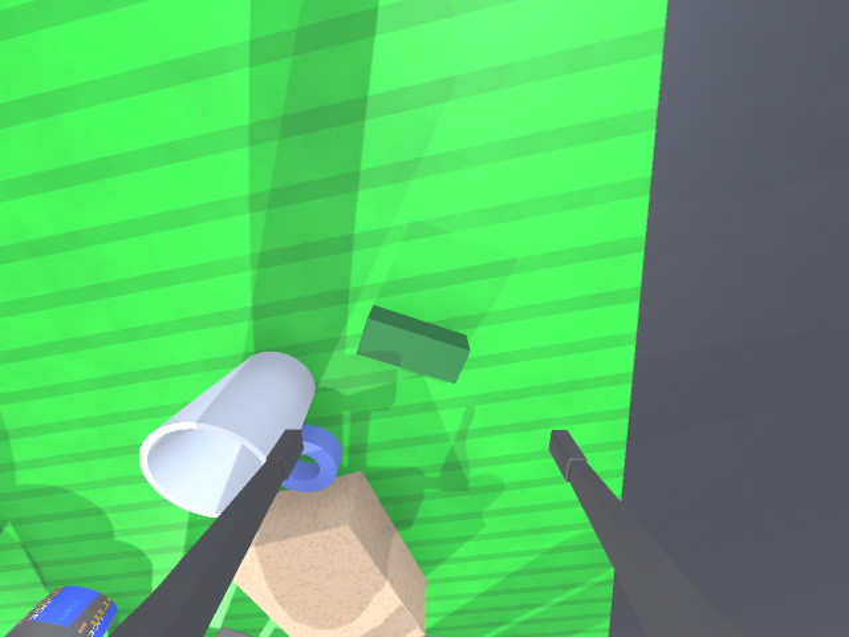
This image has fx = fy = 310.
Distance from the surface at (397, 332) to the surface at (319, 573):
240 millimetres
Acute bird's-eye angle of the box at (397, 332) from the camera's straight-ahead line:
72°
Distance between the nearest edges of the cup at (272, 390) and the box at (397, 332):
53 millimetres
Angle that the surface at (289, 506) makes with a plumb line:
0°
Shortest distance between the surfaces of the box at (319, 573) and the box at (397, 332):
138 millimetres
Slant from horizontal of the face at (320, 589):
0°
